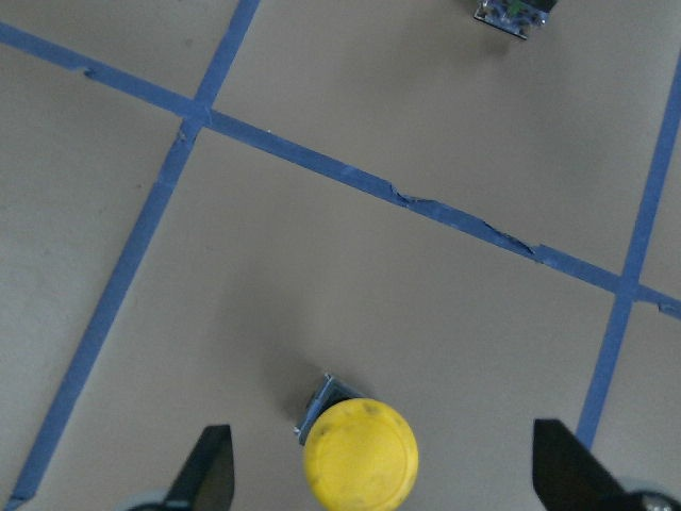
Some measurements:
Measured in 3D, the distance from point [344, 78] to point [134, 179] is 117 mm.
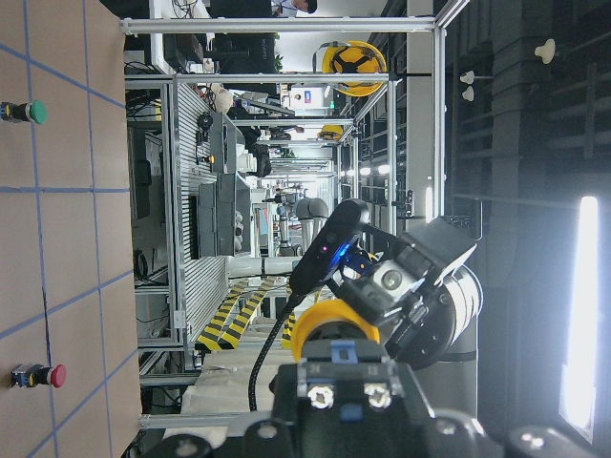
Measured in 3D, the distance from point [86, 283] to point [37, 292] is 192 mm.
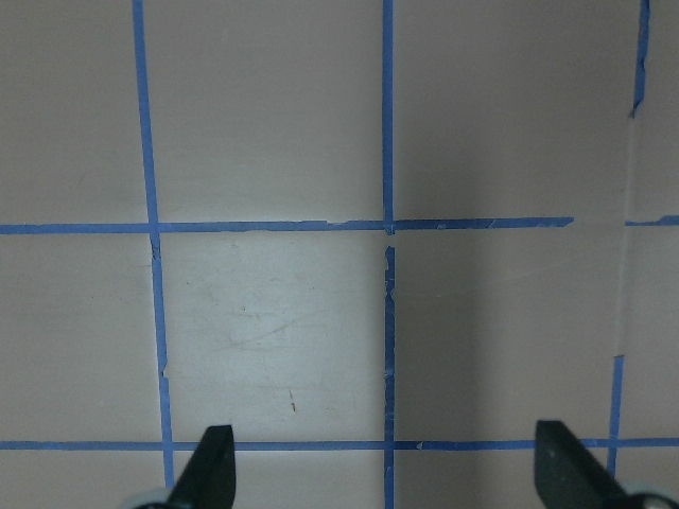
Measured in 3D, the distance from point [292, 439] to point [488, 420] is 212 mm.
